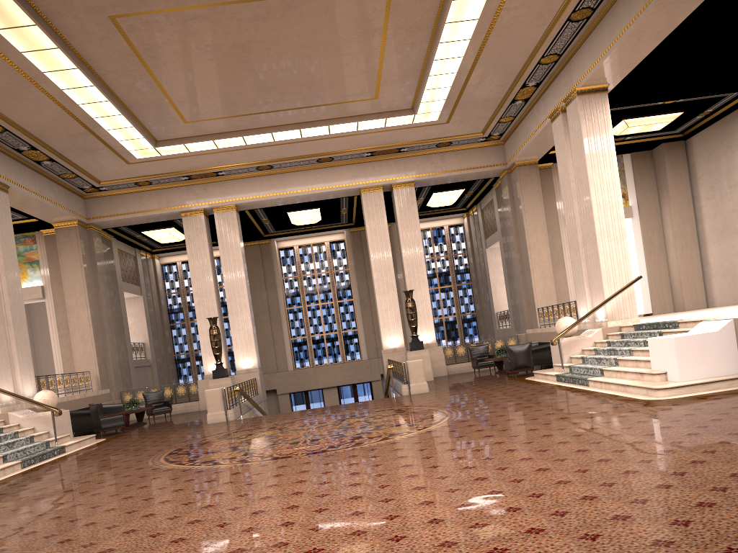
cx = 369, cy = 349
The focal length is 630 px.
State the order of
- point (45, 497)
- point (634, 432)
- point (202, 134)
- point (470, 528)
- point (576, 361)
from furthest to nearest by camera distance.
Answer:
point (202, 134), point (576, 361), point (45, 497), point (634, 432), point (470, 528)

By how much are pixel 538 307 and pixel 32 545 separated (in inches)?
664

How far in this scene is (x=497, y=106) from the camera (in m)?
17.4

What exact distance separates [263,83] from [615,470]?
475 inches

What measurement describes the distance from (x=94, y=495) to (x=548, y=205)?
56.4ft

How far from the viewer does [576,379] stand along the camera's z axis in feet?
40.4

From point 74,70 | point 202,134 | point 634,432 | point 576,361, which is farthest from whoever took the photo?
point 202,134

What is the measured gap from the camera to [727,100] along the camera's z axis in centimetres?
1712

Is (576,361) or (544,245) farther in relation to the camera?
(544,245)

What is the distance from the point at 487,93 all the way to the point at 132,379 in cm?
1501

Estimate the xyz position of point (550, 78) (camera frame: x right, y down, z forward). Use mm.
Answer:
(4475, -6675, 15615)

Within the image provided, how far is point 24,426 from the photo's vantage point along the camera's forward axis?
1372 centimetres

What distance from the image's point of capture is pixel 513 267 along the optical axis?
21.3 m

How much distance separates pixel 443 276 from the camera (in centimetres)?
2796

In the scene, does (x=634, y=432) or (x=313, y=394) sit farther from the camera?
(x=313, y=394)

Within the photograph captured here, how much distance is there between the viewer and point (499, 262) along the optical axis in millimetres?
25436

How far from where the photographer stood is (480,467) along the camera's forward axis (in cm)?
618

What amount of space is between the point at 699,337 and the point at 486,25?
7538mm

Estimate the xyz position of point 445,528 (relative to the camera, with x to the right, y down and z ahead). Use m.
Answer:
(0.53, 1.25, 4.40)

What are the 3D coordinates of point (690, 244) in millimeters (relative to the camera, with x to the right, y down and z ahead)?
(10209, -3330, 20145)

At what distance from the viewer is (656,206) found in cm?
2081

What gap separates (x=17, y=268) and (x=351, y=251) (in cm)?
1433
